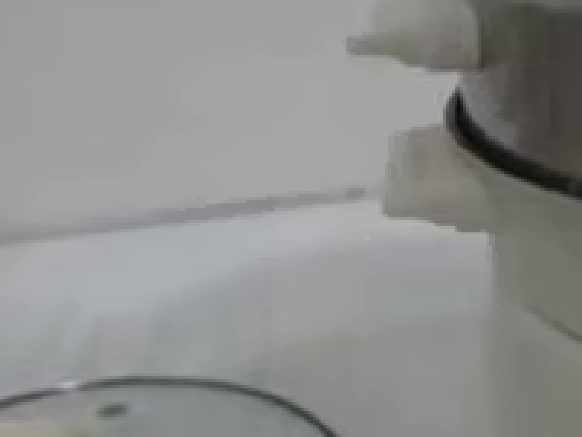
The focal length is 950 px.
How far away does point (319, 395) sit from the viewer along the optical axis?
18.66 inches

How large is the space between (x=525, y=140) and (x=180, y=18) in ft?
1.40

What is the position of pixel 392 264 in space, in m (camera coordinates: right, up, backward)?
(0.066, -0.029, -0.602)

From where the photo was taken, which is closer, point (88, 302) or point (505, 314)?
point (505, 314)

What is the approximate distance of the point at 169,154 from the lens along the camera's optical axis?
2.359ft

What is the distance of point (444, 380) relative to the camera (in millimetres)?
467

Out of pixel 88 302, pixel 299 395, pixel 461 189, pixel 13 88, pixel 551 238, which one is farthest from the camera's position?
pixel 13 88

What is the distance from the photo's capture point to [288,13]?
676mm

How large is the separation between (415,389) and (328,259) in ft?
0.58

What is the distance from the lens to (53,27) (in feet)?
2.27

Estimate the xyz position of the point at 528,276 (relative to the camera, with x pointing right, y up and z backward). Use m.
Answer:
(0.083, -0.020, -0.324)

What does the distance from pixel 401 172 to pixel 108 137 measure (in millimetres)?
386

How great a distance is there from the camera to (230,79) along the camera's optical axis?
2.285 feet

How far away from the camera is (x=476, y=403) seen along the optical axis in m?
0.44

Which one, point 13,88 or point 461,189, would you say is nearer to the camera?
point 461,189

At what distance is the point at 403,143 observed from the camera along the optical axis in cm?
39.6

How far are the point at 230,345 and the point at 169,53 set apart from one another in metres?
0.24

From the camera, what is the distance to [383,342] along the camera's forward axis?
51.3 centimetres

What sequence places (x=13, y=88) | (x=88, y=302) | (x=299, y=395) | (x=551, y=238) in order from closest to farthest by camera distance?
(x=551, y=238)
(x=299, y=395)
(x=88, y=302)
(x=13, y=88)

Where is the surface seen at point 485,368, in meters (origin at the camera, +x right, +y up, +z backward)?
(0.098, -0.076, -0.469)

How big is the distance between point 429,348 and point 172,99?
11.81 inches

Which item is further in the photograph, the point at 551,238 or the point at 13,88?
the point at 13,88

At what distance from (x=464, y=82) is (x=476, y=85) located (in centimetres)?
1.5
